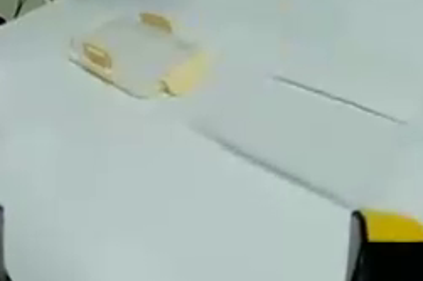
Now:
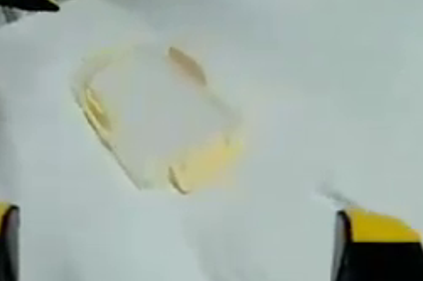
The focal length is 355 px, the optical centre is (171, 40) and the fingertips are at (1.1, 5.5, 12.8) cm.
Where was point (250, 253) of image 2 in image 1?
[233, 119]
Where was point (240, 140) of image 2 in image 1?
[204, 60]
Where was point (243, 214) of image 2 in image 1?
[221, 99]
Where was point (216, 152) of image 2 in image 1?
[190, 69]
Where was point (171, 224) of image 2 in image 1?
[170, 114]
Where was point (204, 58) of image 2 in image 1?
[170, 15]
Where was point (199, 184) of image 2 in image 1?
[186, 89]
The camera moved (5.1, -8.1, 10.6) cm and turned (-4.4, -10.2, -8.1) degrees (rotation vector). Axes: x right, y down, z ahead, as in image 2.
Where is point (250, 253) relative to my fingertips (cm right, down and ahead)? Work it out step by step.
Match in image 1: (233, 119)
Lens distortion: too large to triangulate
Estimated depth ≈ 19.7 cm
Right of the camera ≈ 5.1 cm
Down from the camera ≈ 13.9 cm
From the fingertips = (right, down, depth) − fingertips = (5.1, 13.9, 19.7) − (1.1, 5.5, 12.8) = (4.0, 8.4, 6.9) cm
Between the fingers? no
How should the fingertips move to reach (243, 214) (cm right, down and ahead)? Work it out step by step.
Match in image 1: (221, 99)
Lens distortion: too large to triangulate
Estimated depth ≈ 22.3 cm
Right of the camera ≈ 5.0 cm
Down from the camera ≈ 12.2 cm
From the fingertips = (right, down, depth) − fingertips = (5.0, 12.2, 22.3) − (1.1, 5.5, 12.8) = (3.9, 6.7, 9.5) cm
Between the fingers? no
